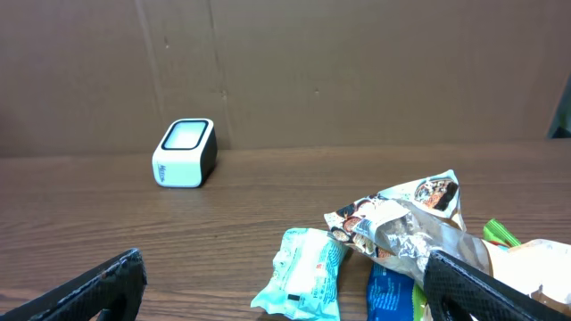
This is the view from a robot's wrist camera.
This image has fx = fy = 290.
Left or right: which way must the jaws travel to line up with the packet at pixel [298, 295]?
Right, that's it.
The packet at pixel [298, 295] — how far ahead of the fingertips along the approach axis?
I'd say 11cm.
